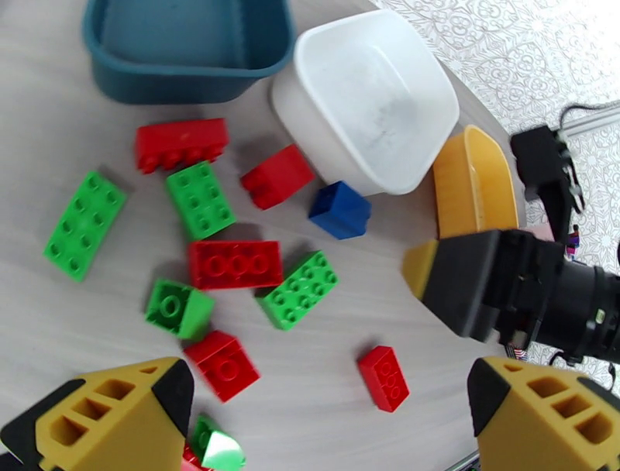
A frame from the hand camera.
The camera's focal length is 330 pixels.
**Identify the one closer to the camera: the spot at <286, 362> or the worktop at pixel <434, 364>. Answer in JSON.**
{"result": "spot at <286, 362>"}

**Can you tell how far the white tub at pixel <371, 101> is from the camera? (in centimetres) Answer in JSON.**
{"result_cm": 36.7}

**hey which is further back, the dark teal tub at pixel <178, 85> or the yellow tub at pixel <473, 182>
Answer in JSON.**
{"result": "yellow tub"}

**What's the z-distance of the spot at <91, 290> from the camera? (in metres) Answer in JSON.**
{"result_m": 0.167}

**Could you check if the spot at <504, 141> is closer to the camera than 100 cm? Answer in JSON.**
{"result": true}

